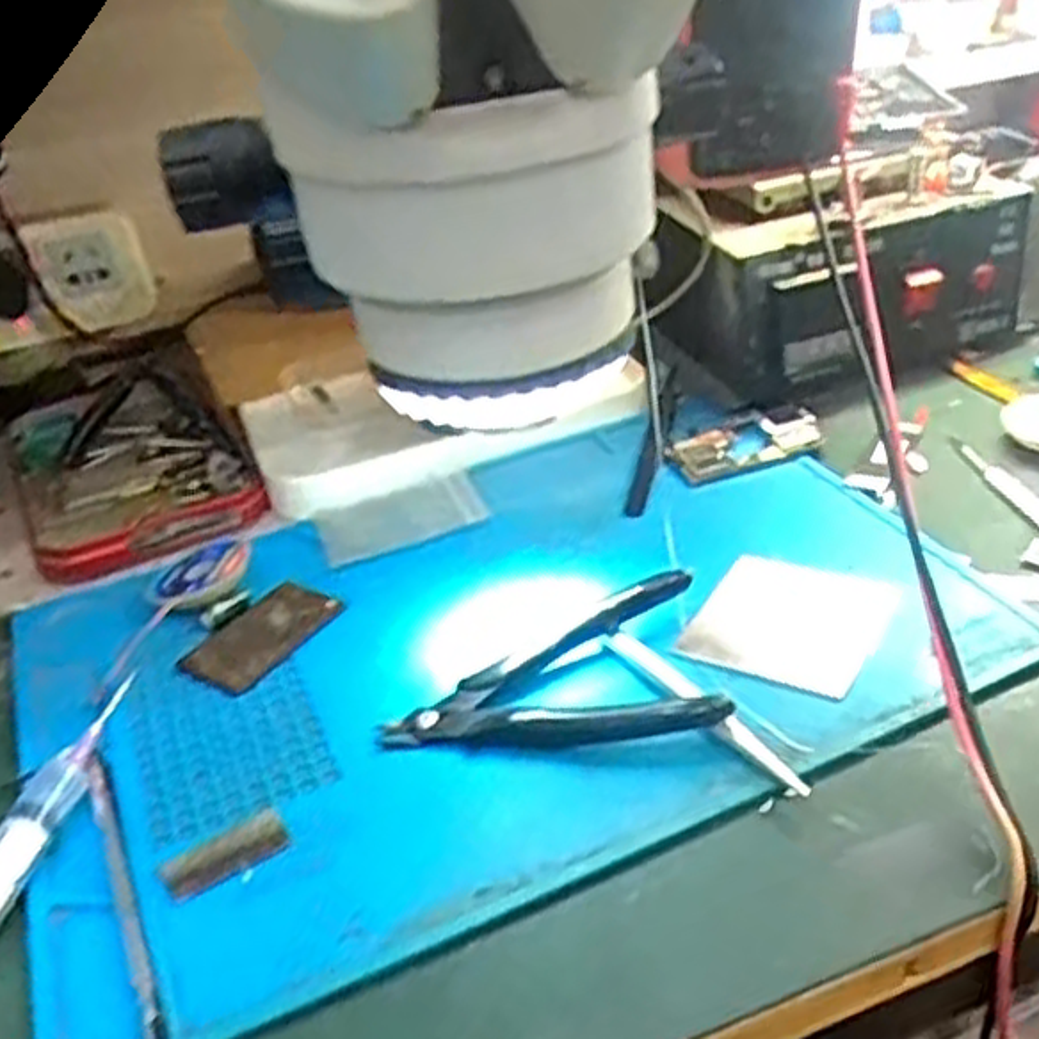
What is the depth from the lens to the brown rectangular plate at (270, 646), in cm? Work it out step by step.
Opposite edges: (202, 683), (316, 590)
True size across the line of sight ≈ 5.9 cm
Apparent size = √((316 − 202)² + (683 − 590)²) = 147 px
Focal length ≈ 1130 px
Distance = focal length × true size / apparent size = 1130 × 5.9 / 147 = 45.4 cm
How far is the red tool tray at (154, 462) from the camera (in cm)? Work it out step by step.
Opposite edges: (23, 524), (237, 426)
True size across the line of sight ≈ 12.1 cm
Apparent size = √((237 − 23)² + (524 − 426)²) = 235 px
Distance = focal length × true size / apparent size = 1130 × 12.1 / 235 = 58.2 cm
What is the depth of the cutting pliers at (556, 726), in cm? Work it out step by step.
Opposite edges: (381, 742), (732, 704)
True size across the line of sight ≈ 12.7 cm
Apparent size = √((732 − 381)² + (742 − 704)²) = 353 px
Distance = focal length × true size / apparent size = 1130 × 12.7 / 353 = 40.7 cm
